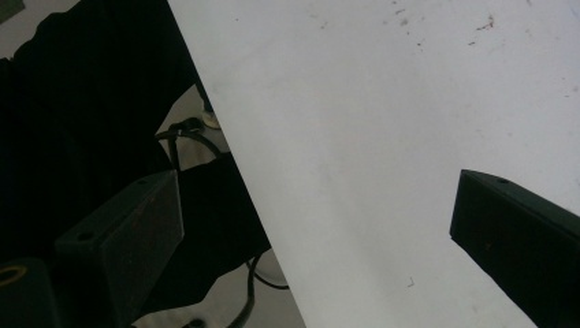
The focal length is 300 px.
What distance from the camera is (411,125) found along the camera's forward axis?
0.250m

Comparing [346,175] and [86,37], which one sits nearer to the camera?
[346,175]

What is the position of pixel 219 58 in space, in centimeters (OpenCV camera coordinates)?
(-6.5, -9.8, 27.5)

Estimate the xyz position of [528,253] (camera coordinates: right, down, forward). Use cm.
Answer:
(5.6, 2.1, 6.9)

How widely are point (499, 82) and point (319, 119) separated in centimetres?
14.9

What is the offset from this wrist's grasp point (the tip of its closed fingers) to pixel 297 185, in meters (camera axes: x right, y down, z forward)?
(-0.002, 0.013, 0.154)

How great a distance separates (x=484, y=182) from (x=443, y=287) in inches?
8.20

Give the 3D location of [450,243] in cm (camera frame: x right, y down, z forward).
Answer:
(13.5, 6.8, 24.8)

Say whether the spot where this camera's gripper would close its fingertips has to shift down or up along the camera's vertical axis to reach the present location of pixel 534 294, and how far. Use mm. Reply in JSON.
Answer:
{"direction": "down", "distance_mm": 24}

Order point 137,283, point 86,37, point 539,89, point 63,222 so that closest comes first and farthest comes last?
point 137,283, point 539,89, point 63,222, point 86,37

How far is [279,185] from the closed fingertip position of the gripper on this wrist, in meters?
0.158

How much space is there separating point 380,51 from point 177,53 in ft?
1.066

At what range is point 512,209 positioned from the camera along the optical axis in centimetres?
7.3

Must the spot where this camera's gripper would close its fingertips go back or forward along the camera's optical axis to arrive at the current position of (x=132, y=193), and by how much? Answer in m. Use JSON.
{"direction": "back", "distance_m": 0.034}

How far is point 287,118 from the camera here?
266mm

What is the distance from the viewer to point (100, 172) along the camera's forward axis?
0.364 meters

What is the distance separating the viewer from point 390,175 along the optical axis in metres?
0.254

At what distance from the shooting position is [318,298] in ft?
0.871

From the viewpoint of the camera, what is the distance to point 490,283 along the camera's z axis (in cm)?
24.4

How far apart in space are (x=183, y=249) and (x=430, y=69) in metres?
0.343

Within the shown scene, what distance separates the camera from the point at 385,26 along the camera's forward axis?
0.826 ft

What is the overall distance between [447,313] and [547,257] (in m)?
0.226

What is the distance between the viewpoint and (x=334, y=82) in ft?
0.851

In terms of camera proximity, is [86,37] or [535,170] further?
[86,37]

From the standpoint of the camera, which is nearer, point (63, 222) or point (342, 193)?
point (342, 193)

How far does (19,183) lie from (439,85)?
41.3 cm

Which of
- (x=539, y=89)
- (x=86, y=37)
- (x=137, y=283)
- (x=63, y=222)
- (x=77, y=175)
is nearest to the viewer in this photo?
(x=137, y=283)
